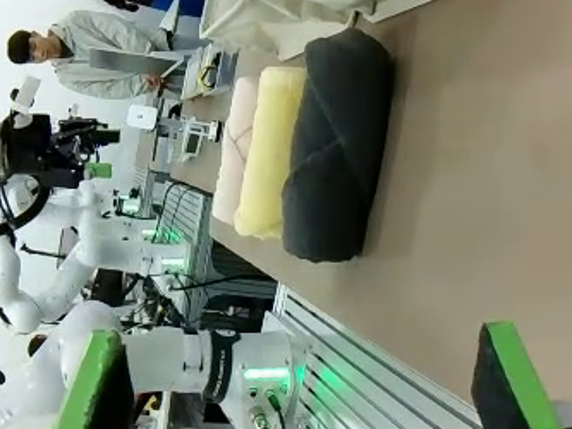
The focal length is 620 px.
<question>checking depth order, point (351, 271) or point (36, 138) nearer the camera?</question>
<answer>point (351, 271)</answer>
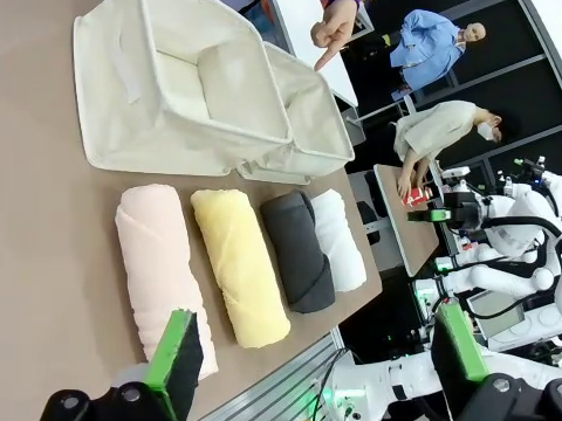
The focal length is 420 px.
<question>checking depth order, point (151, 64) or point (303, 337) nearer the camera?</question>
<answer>point (151, 64)</answer>
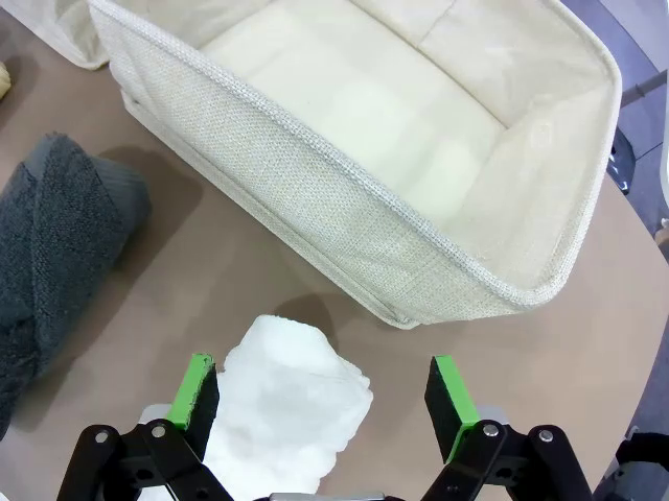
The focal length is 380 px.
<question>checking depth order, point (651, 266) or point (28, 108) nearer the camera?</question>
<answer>point (28, 108)</answer>
